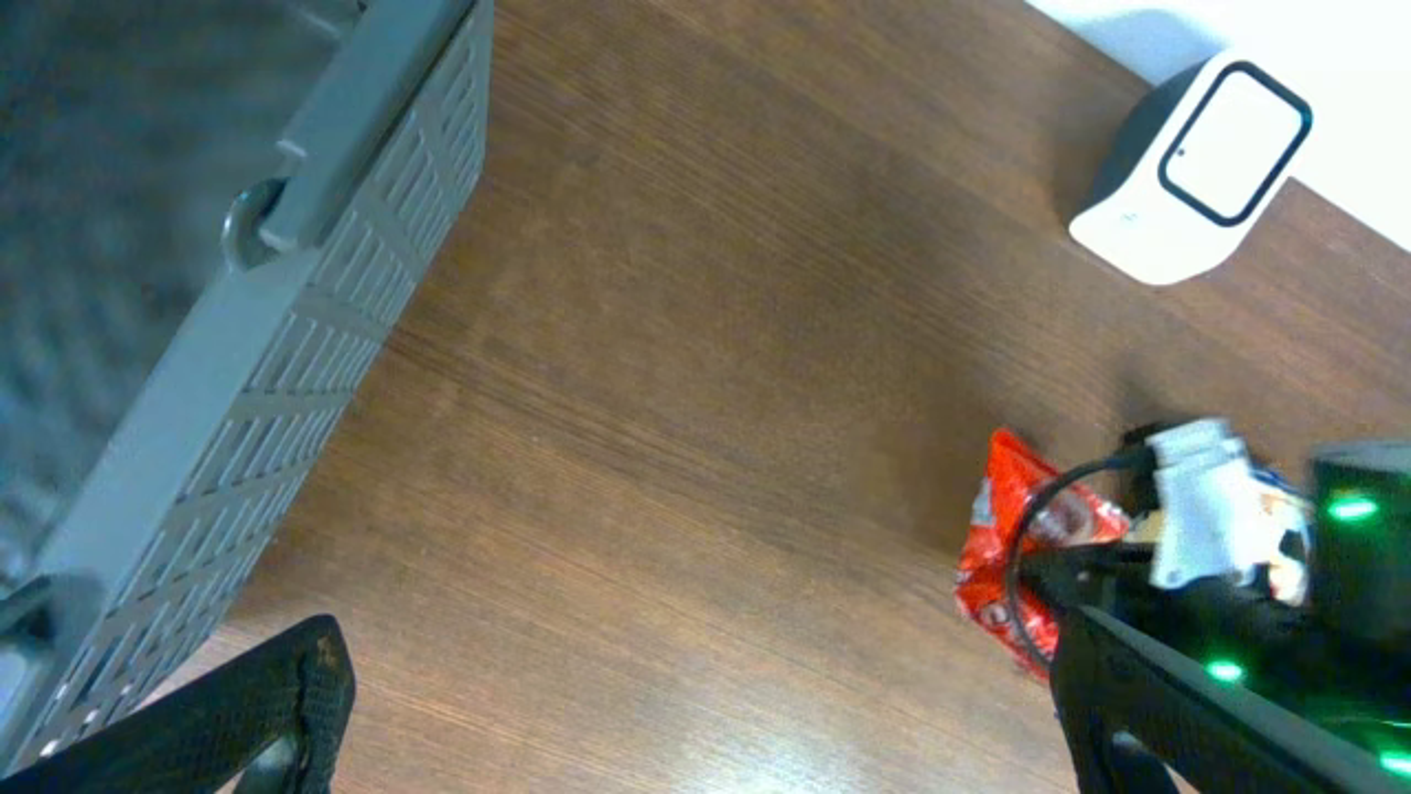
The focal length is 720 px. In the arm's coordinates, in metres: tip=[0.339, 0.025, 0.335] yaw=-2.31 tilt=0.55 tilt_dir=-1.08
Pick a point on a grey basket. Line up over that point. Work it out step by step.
Grey basket: pixel (135, 565)
Going straight down, the gripper lands at: (589, 486)
Gap right in the image ~ -0.106 m
Gap up in the image ~ 0.001 m
Image right, in the arm's axes = (cos(yaw), sin(yaw)) = (cos(-2.31), sin(-2.31)) = (-0.674, -0.739)
Image up, in the arm's axes = (-sin(yaw), cos(yaw)) = (0.739, -0.674)
Move = gap right * image right + gap up * image up = -0.106 * (-0.674, -0.739) + 0.001 * (0.739, -0.674) = (0.072, 0.078) m
New position = tip + move = (0.339, 0.025) + (0.072, 0.078) = (0.411, 0.103) m
Length of the move = sqrt(0.072**2 + 0.078**2) = 0.106 m
Lined up to begin with (within 0.02 m)? 0.106 >= 0.02, so no
